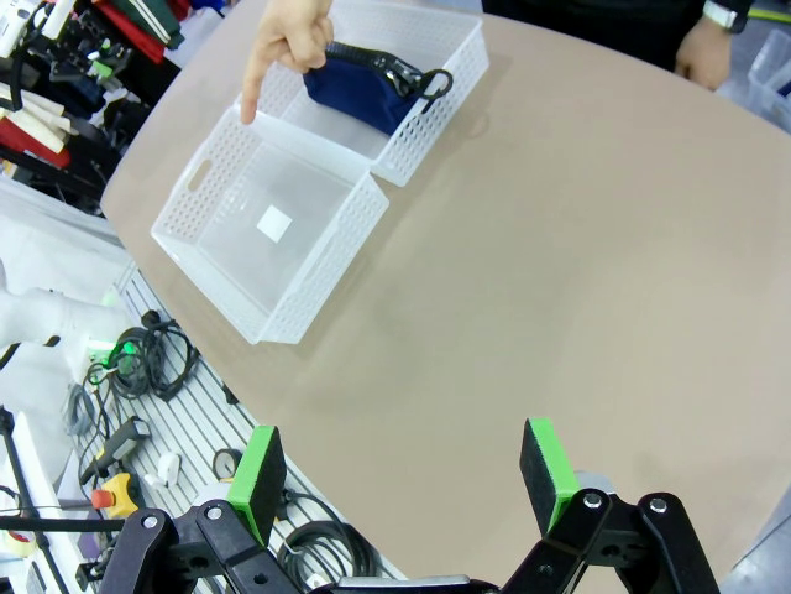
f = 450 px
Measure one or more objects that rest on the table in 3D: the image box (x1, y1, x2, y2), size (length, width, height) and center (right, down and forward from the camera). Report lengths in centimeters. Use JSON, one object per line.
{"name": "white plastic basket", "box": [152, 106, 388, 344], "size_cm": [30.3, 22.6, 7.2], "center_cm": [-17.3, -10.5, 53.4]}

